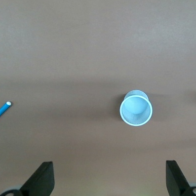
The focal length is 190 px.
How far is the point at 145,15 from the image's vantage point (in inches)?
21.61

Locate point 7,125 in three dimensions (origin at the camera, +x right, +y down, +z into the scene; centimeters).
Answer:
(-31.4, 9.5, 71.1)

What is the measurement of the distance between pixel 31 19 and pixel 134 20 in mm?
316

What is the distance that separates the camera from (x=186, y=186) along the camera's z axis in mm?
108

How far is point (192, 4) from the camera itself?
1.700ft

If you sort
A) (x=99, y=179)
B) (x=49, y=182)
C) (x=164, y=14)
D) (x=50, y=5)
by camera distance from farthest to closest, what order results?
1. (x=99, y=179)
2. (x=50, y=5)
3. (x=164, y=14)
4. (x=49, y=182)

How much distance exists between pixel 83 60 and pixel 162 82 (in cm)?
25.9

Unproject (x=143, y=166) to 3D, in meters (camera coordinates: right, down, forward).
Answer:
(0.160, 0.244, 0.661)

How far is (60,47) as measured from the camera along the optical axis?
2.019 feet

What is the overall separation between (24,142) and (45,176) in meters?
0.627

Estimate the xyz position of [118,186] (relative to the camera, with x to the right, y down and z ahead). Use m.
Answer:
(0.076, 0.324, 0.695)

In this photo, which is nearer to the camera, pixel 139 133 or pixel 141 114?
pixel 141 114

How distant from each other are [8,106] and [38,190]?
61.3 cm

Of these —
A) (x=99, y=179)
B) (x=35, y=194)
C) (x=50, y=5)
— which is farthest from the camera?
(x=99, y=179)

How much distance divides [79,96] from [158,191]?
443 mm

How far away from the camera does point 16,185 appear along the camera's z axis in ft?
2.511

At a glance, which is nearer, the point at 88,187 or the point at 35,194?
the point at 35,194

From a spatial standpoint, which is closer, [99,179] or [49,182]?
[49,182]

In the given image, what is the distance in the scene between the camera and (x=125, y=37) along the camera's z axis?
1.881ft

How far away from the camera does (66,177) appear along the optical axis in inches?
28.41

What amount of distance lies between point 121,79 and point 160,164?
32.6 centimetres

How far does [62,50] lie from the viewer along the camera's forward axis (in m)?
0.617

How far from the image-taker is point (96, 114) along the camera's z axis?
64.7cm
